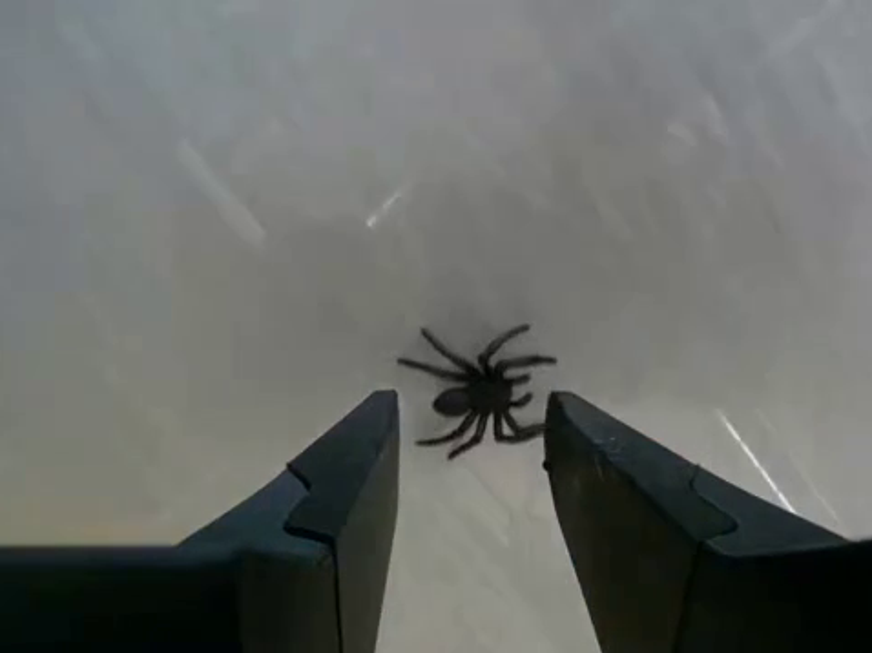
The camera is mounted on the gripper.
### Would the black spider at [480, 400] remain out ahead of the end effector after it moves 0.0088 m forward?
Yes.

